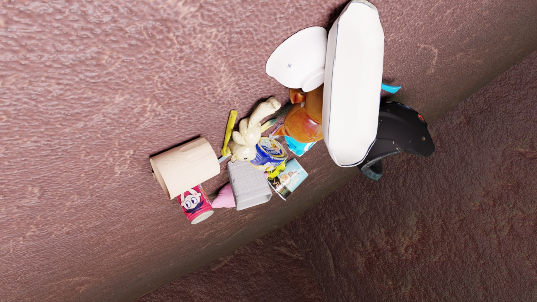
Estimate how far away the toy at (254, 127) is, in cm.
76.5
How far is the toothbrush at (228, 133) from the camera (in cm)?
78.7
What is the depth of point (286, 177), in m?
1.26
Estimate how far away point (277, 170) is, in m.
1.20
